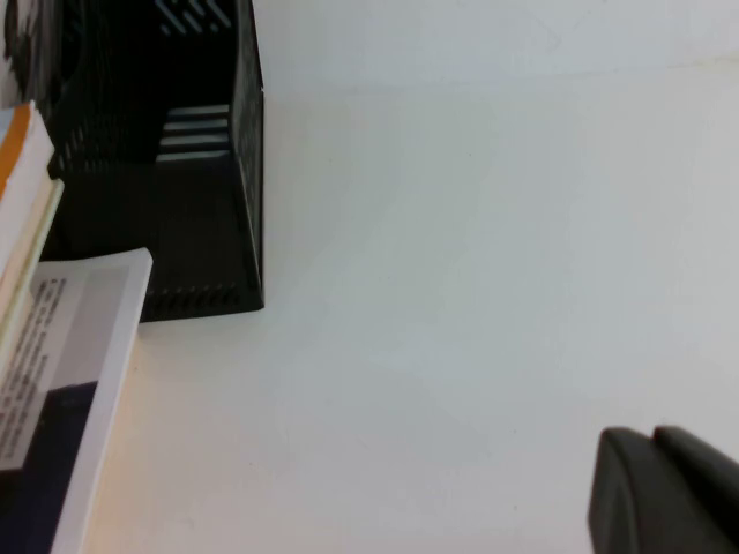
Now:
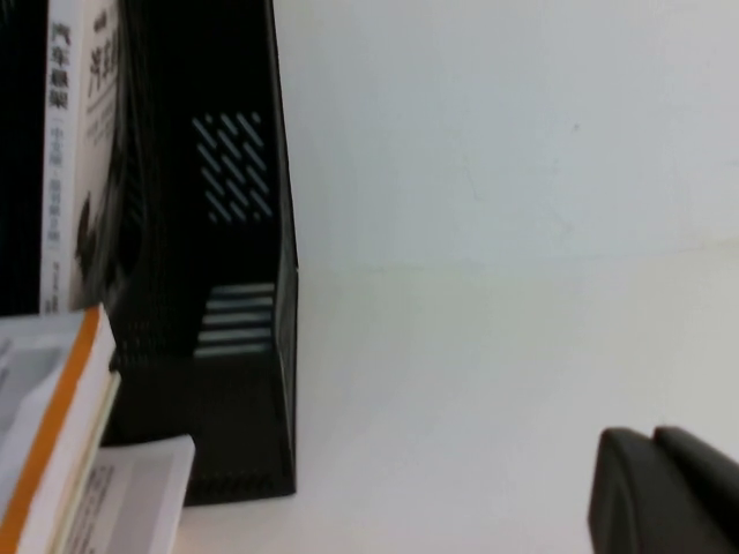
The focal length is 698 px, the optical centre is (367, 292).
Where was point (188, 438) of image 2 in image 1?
[145, 251]
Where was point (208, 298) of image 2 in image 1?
[166, 120]
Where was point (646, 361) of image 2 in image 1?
[626, 178]
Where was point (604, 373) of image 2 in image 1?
[582, 190]
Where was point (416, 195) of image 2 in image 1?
[389, 1]
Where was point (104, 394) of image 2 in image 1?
[45, 200]
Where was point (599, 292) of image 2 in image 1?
[583, 110]
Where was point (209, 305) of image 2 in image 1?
[167, 127]
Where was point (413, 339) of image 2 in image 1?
[386, 160]
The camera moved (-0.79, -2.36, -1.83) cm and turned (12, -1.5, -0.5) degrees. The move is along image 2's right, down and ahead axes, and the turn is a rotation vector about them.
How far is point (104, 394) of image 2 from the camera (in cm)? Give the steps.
In image 1: (45, 200)
Lens distortion: small
Without the rotation = (45, 200) rotated by (-12, 1.5, 0.5) degrees = (69, 344)
Shift in y = 344 - 394 = -50 px
Pixels from centre = 344 - 292 = 52 px
Depth = (focal length * move down - pixels from centre * move ahead) / shift = (698 * (-2.36) - 52 * (-1.83)) / (-50) = (-1647.28 - (-95.16)) / (-50) = -1552.12 / (-50) = 31.0 cm
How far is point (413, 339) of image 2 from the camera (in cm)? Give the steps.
In image 1: (386, 160)
Lens distortion: small
Without the rotation = (386, 160) rotated by (-12, 1.5, 0.5) degrees = (404, 308)
Shift in y = 308 - 339 = -31 px
Pixels from centre = 308 - 292 = 16 px
Depth = (focal length * move down - pixels from centre * move ahead) / shift = (698 * (-2.36) - 16 * (-1.83)) / (-31) = (-1647.28 - (-29.28)) / (-31) = -1618 / (-31) = 52.2 cm
